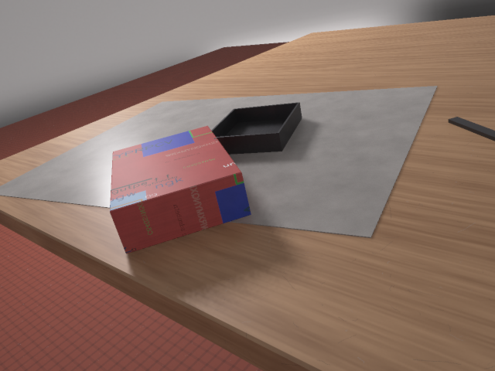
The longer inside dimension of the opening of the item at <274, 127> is 0.12 m.
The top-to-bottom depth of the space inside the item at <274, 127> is 0.02 m.
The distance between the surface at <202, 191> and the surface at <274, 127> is 0.26 m.
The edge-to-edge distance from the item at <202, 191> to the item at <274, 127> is 0.01 m.
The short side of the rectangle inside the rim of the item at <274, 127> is 0.10 m.
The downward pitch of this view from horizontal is 25 deg.
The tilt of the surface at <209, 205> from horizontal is 90 deg.
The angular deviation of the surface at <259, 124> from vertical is 89 deg.
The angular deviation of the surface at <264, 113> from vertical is 0 deg.
